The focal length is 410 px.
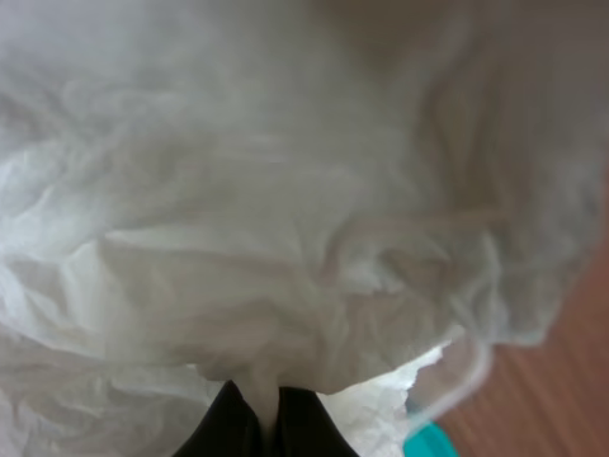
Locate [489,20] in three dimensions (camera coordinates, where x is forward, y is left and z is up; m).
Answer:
(0.297, -0.128, 0.144)

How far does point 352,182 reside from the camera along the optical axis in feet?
0.899

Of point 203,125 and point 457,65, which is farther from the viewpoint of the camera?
point 457,65

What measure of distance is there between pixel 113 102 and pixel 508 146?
274 mm

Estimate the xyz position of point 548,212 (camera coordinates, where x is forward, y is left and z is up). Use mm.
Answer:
(331, -186, 12)

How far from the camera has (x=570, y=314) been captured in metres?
0.346

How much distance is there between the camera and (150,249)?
22.4 centimetres

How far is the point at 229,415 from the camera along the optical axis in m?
0.064

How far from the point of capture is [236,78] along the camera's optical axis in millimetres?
246

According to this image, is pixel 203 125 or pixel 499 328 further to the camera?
pixel 499 328

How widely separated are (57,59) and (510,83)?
301mm

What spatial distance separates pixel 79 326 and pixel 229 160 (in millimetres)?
125

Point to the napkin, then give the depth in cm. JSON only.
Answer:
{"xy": [241, 217], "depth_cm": 24.6}

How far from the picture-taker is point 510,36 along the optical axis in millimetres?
301

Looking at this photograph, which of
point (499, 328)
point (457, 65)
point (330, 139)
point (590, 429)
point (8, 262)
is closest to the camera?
point (8, 262)

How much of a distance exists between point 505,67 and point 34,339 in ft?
1.146

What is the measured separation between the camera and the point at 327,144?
0.882ft

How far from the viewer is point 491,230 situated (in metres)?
0.316
